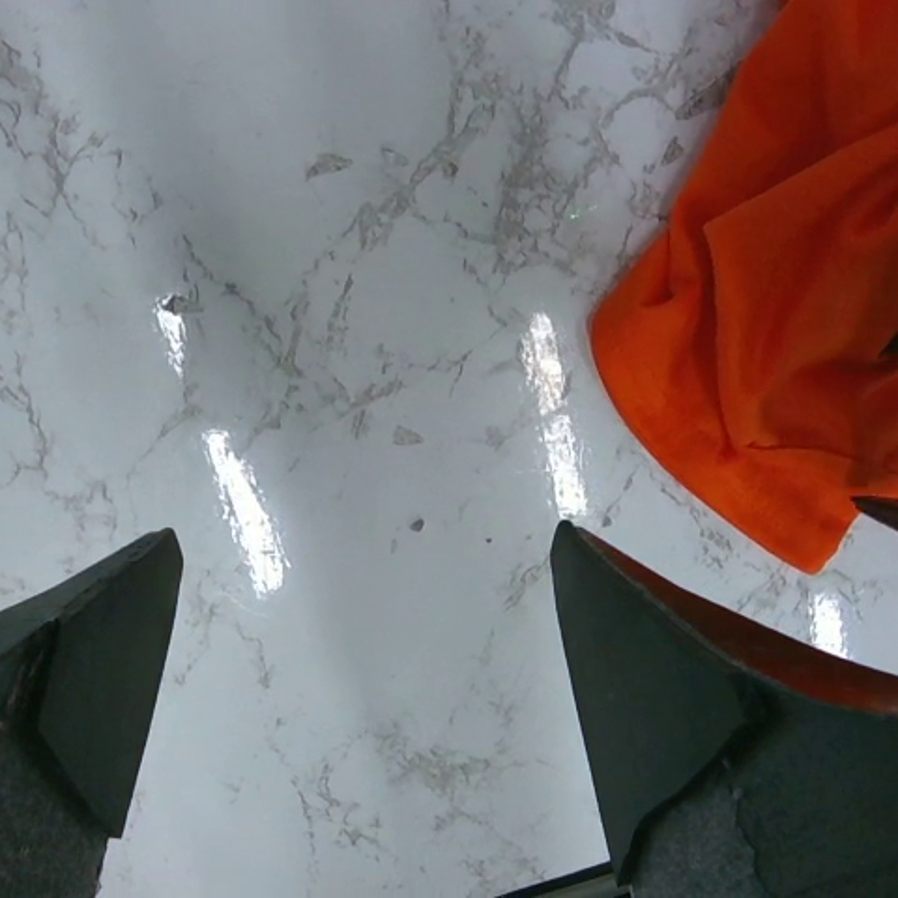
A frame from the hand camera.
How far to go forward till I'm level with the cloth at x=811, y=242? [inches] Digits only. -> 3.8
Do we move right or left to line up with the cloth at x=811, y=242? -> right
